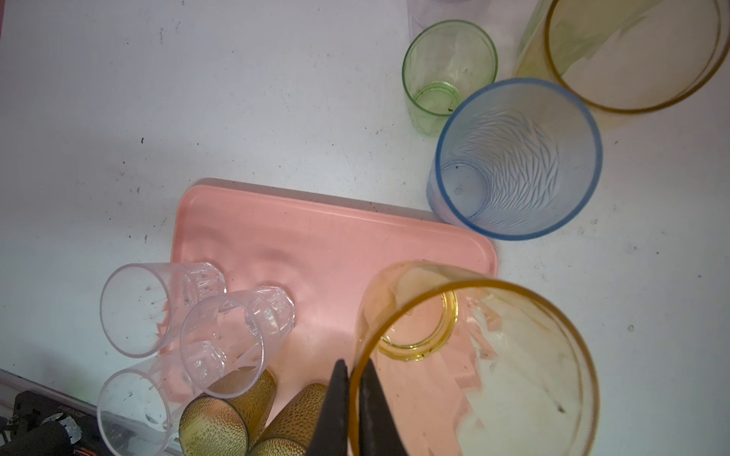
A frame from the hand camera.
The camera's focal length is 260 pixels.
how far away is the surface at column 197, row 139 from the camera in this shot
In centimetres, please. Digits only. 34.1
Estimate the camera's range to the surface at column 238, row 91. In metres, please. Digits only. 0.331
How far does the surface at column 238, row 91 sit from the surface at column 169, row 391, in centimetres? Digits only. 32.4
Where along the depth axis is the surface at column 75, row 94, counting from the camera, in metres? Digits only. 0.378
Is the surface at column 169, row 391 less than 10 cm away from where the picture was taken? Nope.
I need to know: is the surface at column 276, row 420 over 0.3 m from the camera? Nope.
